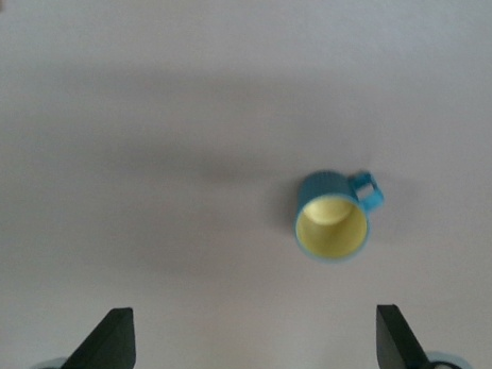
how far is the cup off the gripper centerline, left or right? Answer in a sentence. The lateral move that lines the hand up with the cup is 62 mm to the right.
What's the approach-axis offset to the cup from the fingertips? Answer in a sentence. The fingertips would come level with the cup after a forward move of 374 mm.
